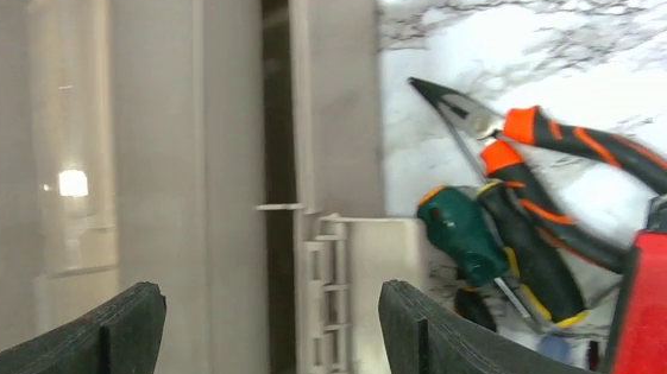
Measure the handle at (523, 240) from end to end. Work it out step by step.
Physical span ≈ 8.4 cm
Endpoints: (489, 184), (573, 323)
Span in the image = √((573 - 489)² + (323 - 184)²) = 162 px
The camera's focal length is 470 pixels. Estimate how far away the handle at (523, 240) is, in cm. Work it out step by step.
Depth = focal length · physical span / span in the image = 470 · 8.4 / 162 = 24.4 cm
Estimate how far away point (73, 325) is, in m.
0.104
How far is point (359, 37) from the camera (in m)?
0.281
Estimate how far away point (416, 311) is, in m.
0.113
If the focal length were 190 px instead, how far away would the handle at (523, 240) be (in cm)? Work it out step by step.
Depth = focal length · physical span / span in the image = 190 · 8.4 / 162 = 9.9 cm
